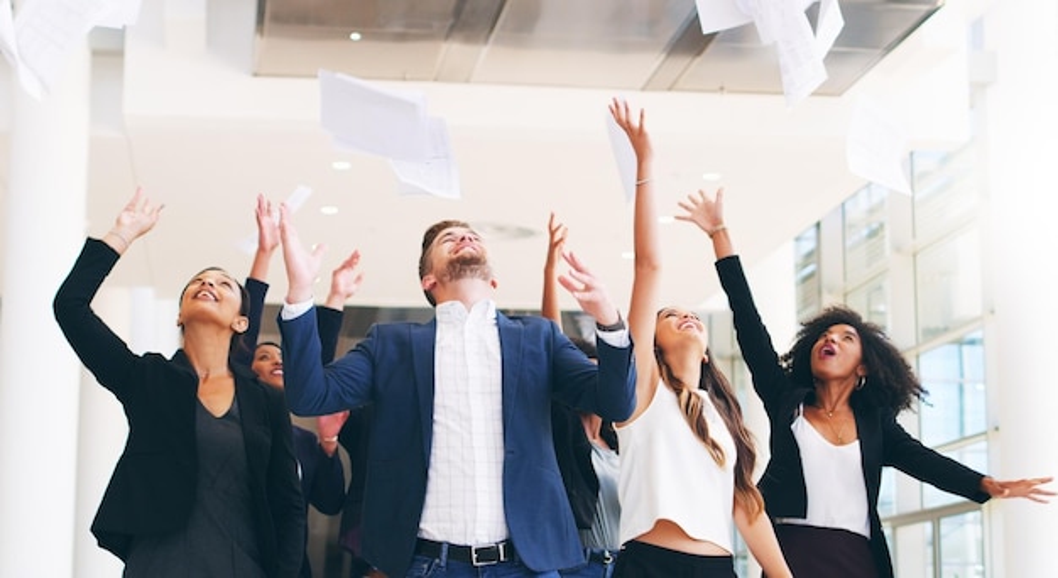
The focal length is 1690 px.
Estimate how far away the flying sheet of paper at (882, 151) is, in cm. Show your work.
Opposite edges: (861, 97), (909, 195)
Physical size: about 34.1 cm
Apparent size = sqrt((909 - 861)^2 + (195 - 97)^2) = 109 px
Distance from the camera = focal length * physical size / apparent size = 1690 * 34.1 / 109 = 528.7 cm
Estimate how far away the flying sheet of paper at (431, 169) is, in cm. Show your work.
Opposite edges: (430, 116), (430, 195)
Physical size: about 22.5 cm
Apparent size = 195 - 116 = 79 px
Distance from the camera = focal length * physical size / apparent size = 1690 * 22.5 / 79 = 481.3 cm
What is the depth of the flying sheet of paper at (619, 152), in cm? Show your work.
Opposite edges: (608, 113), (633, 199)
Physical size: about 24.3 cm
Apparent size = sqrt((633 - 608)^2 + (199 - 113)^2) = 90 px
Distance from the camera = focal length * physical size / apparent size = 1690 * 24.3 / 90 = 456.3 cm
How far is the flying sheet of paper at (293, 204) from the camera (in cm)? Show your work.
Opposite edges: (243, 252), (309, 186)
Physical size: about 26.4 cm
Apparent size = sqrt((309 - 243)^2 + (252 - 186)^2) = 93 px
Distance from the camera = focal length * physical size / apparent size = 1690 * 26.4 / 93 = 479.7 cm
